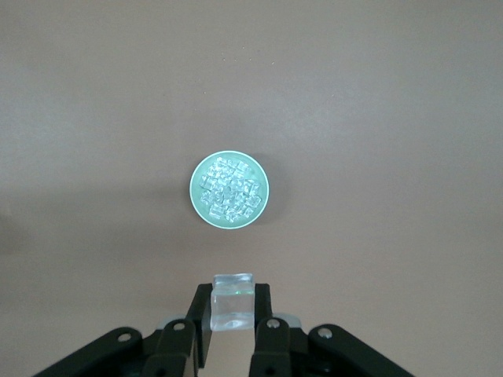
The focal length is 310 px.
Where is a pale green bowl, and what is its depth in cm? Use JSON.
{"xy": [255, 173], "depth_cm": 54.6}
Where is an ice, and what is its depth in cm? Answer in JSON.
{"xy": [233, 294], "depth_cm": 14.0}
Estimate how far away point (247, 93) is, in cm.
54.6
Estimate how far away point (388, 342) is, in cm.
61.3
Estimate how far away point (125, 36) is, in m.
0.532
